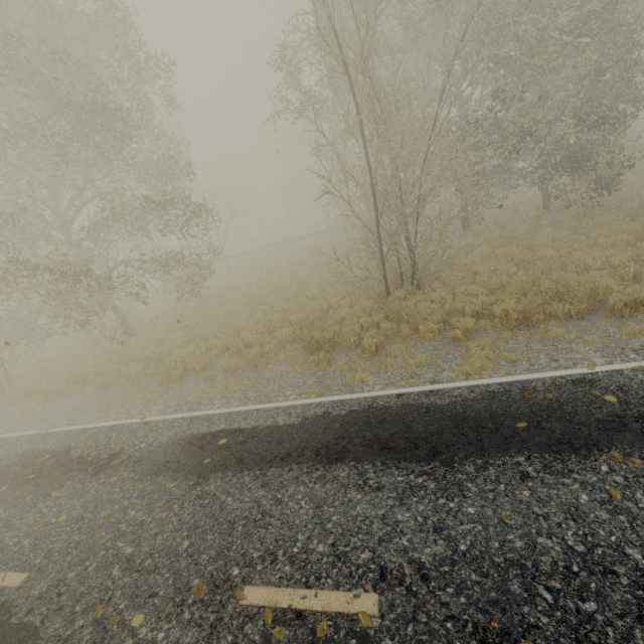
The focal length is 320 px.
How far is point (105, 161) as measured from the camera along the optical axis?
12.7 meters

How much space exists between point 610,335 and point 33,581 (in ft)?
34.3

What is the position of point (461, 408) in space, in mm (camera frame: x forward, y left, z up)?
(5391, -2333, -1440)

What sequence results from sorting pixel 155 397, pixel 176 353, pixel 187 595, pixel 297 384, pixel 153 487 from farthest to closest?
1. pixel 176 353
2. pixel 155 397
3. pixel 297 384
4. pixel 153 487
5. pixel 187 595

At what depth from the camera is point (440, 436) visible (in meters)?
4.92

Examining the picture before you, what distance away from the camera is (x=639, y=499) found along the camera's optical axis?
11.1 feet

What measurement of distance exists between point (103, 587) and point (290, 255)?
80.0 ft

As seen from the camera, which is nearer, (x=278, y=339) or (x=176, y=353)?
(x=278, y=339)

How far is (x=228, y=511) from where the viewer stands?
4641mm

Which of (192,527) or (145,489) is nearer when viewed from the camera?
(192,527)

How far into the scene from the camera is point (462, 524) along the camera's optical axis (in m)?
3.61

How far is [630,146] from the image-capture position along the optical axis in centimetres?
1377

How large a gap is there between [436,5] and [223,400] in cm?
1419

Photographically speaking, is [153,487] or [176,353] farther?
[176,353]

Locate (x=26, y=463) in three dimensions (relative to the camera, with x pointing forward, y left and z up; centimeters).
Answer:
(752, 689, -330)

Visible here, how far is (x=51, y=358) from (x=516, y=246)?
2231 cm

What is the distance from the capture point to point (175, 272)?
14.5 meters

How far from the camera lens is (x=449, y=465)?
4.38 metres

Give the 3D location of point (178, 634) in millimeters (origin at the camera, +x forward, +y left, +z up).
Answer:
(3369, 1500, -3269)

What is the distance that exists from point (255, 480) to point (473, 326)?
5.86m

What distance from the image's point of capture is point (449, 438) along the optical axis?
190 inches

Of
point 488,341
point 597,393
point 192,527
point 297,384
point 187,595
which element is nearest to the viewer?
point 187,595

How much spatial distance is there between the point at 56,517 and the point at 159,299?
2131 cm
